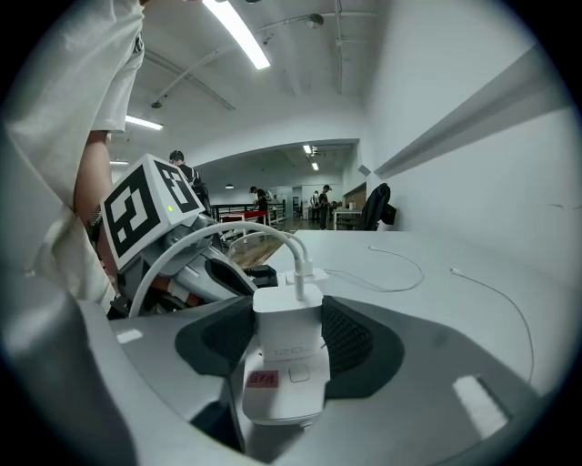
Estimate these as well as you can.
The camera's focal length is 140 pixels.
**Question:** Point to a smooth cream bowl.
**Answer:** I can't spot any smooth cream bowl.

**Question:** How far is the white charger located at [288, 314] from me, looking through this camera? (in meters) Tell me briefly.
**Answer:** The camera sees the white charger located at [288, 314] at a depth of 0.09 meters.

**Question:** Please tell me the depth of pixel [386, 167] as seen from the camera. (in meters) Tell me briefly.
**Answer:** In this image, the depth of pixel [386, 167] is roughly 1.74 meters.

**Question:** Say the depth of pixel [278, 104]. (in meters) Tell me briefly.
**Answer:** Along the camera's viewing axis, pixel [278, 104] is 2.39 meters out.

